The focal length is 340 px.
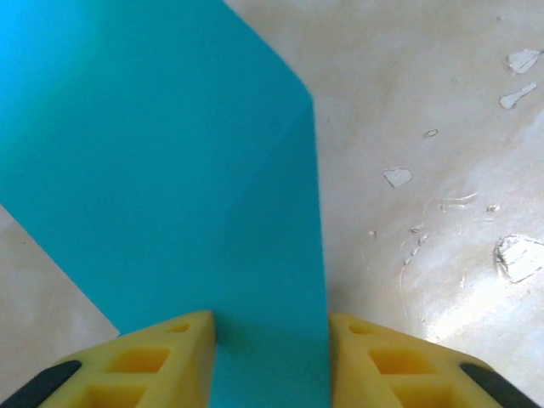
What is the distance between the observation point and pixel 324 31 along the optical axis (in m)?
0.108

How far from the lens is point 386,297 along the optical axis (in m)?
0.106

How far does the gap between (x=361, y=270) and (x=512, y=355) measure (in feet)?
0.162

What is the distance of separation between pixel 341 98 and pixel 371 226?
0.138ft

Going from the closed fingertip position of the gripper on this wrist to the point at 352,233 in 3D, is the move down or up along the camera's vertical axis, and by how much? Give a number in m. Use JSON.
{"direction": "up", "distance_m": 0.026}

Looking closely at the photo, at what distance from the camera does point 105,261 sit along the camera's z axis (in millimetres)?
122

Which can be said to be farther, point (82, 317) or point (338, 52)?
point (82, 317)

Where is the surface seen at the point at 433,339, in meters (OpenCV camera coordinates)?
(0.052, 0.041, 0.103)

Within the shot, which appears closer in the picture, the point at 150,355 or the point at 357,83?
the point at 150,355

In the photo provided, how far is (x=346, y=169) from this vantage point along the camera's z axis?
107mm

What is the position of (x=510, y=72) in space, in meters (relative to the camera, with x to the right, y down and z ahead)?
(0.071, -0.039, 0.097)

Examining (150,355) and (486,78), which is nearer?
(150,355)

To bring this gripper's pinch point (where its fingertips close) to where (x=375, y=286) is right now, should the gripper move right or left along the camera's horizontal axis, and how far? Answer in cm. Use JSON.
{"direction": "right", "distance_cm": 3.4}

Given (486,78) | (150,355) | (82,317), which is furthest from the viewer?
(82,317)

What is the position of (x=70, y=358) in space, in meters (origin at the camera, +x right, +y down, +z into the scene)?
(-0.040, 0.031, 0.067)

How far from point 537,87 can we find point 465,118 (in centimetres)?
2.0

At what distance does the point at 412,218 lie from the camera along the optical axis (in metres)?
0.103

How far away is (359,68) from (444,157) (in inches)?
1.51

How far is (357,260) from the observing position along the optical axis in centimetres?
10.7

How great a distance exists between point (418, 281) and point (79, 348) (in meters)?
0.129

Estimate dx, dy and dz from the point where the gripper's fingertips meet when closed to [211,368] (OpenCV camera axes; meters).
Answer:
(-0.017, 0.012, 0.002)

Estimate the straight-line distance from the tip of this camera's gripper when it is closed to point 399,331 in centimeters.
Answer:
4.3

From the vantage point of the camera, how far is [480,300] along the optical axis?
10.0cm

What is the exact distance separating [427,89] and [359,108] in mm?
21

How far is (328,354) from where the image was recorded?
90 mm

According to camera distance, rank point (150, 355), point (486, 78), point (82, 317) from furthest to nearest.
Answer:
point (82, 317) > point (486, 78) > point (150, 355)

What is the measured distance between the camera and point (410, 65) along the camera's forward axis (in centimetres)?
10.3
